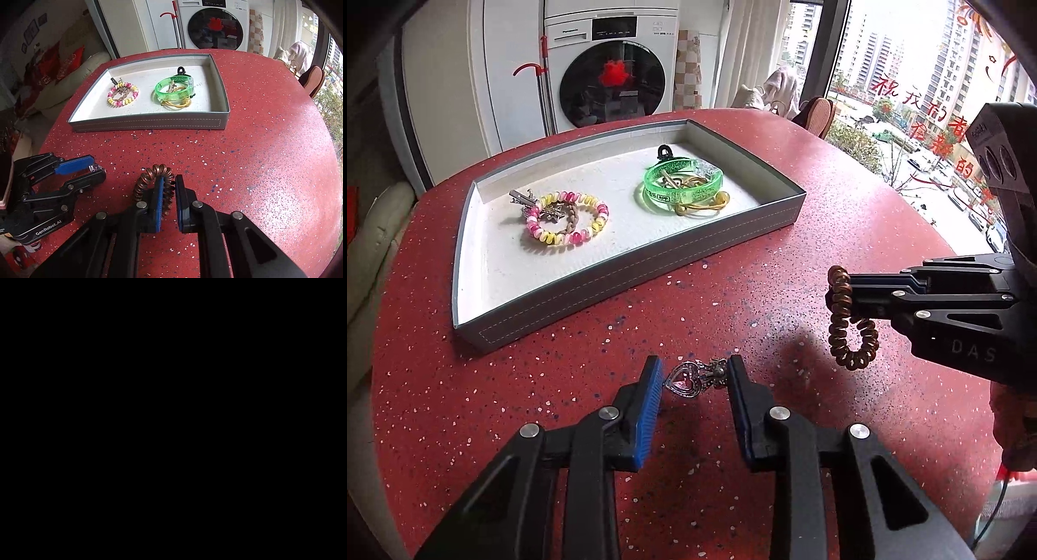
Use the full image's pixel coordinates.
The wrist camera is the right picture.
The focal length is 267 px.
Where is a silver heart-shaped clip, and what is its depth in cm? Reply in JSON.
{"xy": [690, 380], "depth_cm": 12.3}
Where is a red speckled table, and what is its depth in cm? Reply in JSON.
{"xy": [563, 388], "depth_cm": 13.6}
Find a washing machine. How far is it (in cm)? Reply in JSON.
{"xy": [610, 73], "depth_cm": 82.1}
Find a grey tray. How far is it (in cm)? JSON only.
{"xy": [627, 283], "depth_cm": 17.3}
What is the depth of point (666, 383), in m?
0.124
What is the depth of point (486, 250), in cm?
18.7
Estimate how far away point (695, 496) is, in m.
0.109
